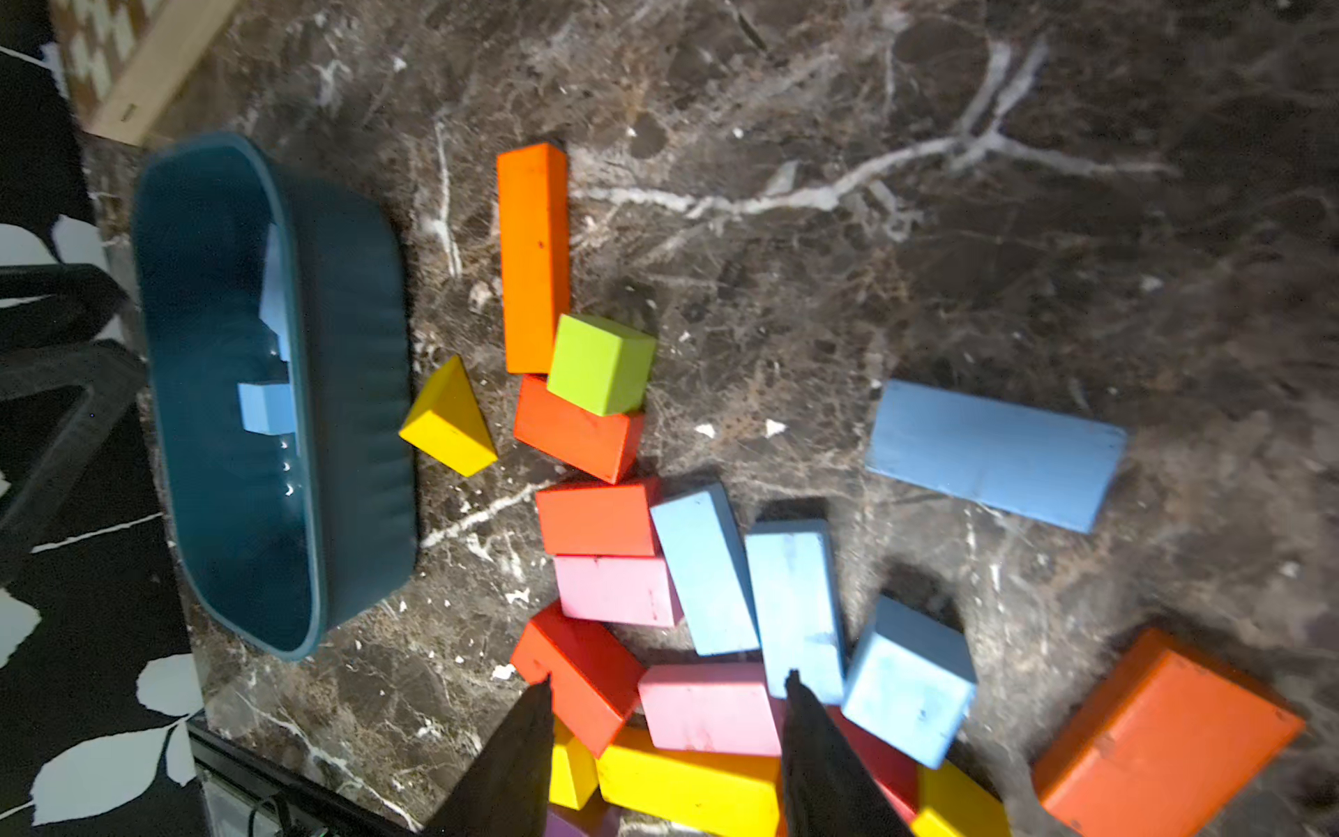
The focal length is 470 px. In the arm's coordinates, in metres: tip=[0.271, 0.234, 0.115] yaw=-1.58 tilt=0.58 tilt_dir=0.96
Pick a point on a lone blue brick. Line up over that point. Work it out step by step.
Lone blue brick: pixel (996, 457)
Going straight down, the gripper lands at: (781, 546)
Offset right in the picture ≈ 0.062 m
Offset up in the picture ≈ 0.037 m
Picture right, in the arm's axes = (cos(yaw), sin(yaw)) = (cos(-1.58), sin(-1.58)) = (-0.009, -1.000)
Picture up, in the arm's axes = (-sin(yaw), cos(yaw)) = (1.000, -0.009)
Move = offset right × picture right + offset up × picture up = 0.062 × (-0.009, -1.000) + 0.037 × (1.000, -0.009) = (0.036, -0.062) m
New position = tip + move = (0.271, 0.234) + (0.036, -0.062) = (0.307, 0.172) m
Length of the move = √(0.036² + (-0.062)²) = 0.072 m
Lined up to begin with (within 0.02 m)? 0.072 ≥ 0.02, so no
